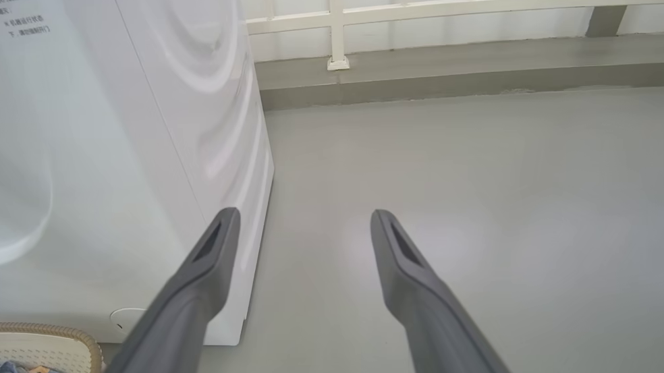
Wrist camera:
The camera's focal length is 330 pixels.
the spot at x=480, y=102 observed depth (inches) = 37.2
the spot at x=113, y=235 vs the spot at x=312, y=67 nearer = spot at x=113, y=235
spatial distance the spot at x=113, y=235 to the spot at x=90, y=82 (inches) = 6.3
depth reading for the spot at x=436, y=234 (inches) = 24.0
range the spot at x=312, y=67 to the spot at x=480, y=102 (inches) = 19.9
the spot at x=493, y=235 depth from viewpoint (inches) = 23.7
